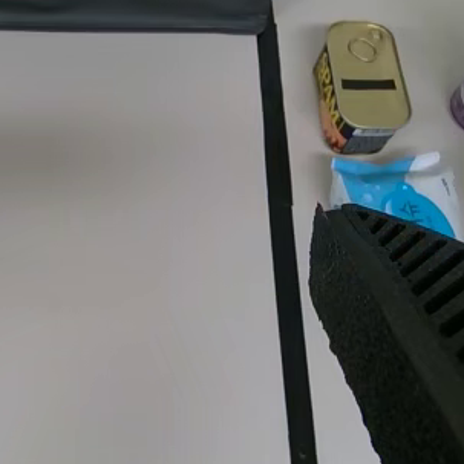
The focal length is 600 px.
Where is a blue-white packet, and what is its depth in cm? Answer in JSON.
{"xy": [414, 189], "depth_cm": 42.2}
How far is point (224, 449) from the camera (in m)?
0.40
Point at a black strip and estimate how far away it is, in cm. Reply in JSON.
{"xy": [271, 84], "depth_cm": 52.1}
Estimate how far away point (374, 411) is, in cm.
8.5
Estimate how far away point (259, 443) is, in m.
0.40
